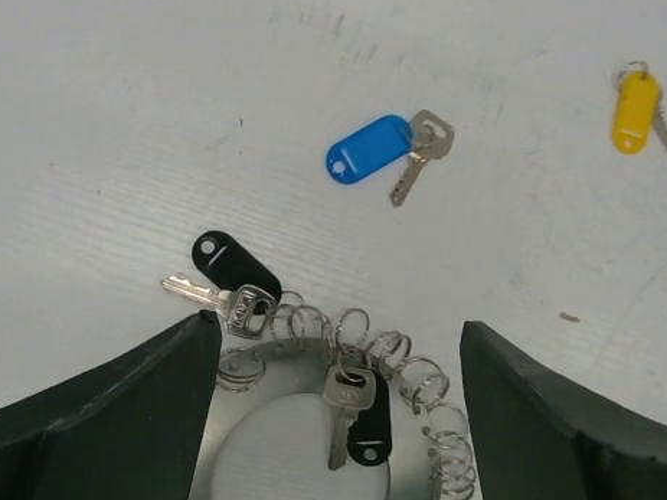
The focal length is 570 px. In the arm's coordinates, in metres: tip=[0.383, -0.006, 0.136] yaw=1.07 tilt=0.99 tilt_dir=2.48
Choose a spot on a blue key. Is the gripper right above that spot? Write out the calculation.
Blue key: pixel (373, 147)
Where the gripper would land: (285, 323)
Offset right in the image ≈ 0.041 m
Offset up in the image ≈ 0.089 m
Image right, in the arm's axes = (cos(yaw), sin(yaw)) = (cos(1.07), sin(1.07)) = (0.480, 0.877)
Image up, in the arm's axes = (-sin(yaw), cos(yaw)) = (-0.877, 0.480)
Move = offset right * image right + offset up * image up = 0.041 * (0.480, 0.877) + 0.089 * (-0.877, 0.480) = (-0.058, 0.079) m
Target = tip + move = (0.383, -0.006) + (-0.058, 0.079) = (0.325, 0.073) m
Length of the move = sqrt((-0.058)^2 + 0.079^2) = 0.098 m
Lined up (within 0.02 m)? 0.098 >= 0.02, so no
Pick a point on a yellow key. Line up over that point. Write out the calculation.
Yellow key: pixel (638, 92)
Where the gripper would land: (285, 323)
Offset right in the image ≈ 0.197 m
Offset up in the image ≈ 0.133 m
Image right, in the arm's axes = (cos(yaw), sin(yaw)) = (cos(1.07), sin(1.07)) = (0.480, 0.877)
Image up, in the arm's axes = (-sin(yaw), cos(yaw)) = (-0.877, 0.480)
Move = offset right * image right + offset up * image up = 0.197 * (0.480, 0.877) + 0.133 * (-0.877, 0.480) = (-0.022, 0.237) m
Target = tip + move = (0.383, -0.006) + (-0.022, 0.237) = (0.361, 0.231) m
Length of the move = sqrt((-0.022)^2 + 0.237^2) = 0.238 m
Lined up before the move (within 0.02 m)? 0.238 >= 0.02, so no
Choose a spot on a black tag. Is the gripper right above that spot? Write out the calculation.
Black tag: pixel (219, 255)
Where the gripper would land: (285, 323)
Offset right in the image ≈ -0.032 m
Offset up in the image ≈ 0.031 m
Image right, in the arm's axes = (cos(yaw), sin(yaw)) = (cos(1.07), sin(1.07)) = (0.480, 0.877)
Image up, in the arm's axes = (-sin(yaw), cos(yaw)) = (-0.877, 0.480)
Move = offset right * image right + offset up * image up = -0.032 * (0.480, 0.877) + 0.031 * (-0.877, 0.480) = (-0.043, -0.013) m
Target = tip + move = (0.383, -0.006) + (-0.043, -0.013) = (0.340, -0.019) m
Length of the move = sqrt((-0.043)^2 + (-0.013)^2) = 0.045 m
Lined up (within 0.02 m)? 0.045 >= 0.02, so no
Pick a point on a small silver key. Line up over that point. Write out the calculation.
Small silver key: pixel (235, 306)
Where the gripper would land: (285, 323)
Offset right in the image ≈ -0.024 m
Offset up in the image ≈ 0.009 m
Image right, in the arm's axes = (cos(yaw), sin(yaw)) = (cos(1.07), sin(1.07)) = (0.480, 0.877)
Image up, in the arm's axes = (-sin(yaw), cos(yaw)) = (-0.877, 0.480)
Move = offset right * image right + offset up * image up = -0.024 * (0.480, 0.877) + 0.009 * (-0.877, 0.480) = (-0.019, -0.017) m
Target = tip + move = (0.383, -0.006) + (-0.019, -0.017) = (0.364, -0.023) m
Length of the move = sqrt((-0.019)^2 + (-0.017)^2) = 0.025 m
Lined up before the move (within 0.02 m)? 0.025 >= 0.02, so no
